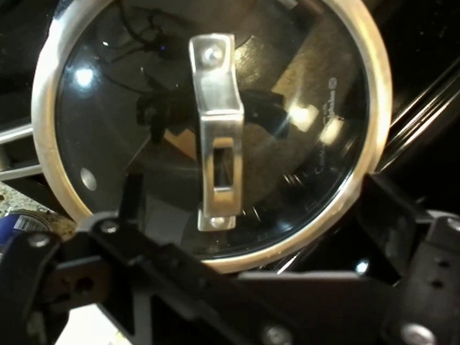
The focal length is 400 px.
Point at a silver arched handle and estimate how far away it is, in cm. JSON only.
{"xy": [219, 118], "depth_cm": 16.3}
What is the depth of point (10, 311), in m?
0.084
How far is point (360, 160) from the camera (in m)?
0.220
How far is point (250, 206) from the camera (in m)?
0.238
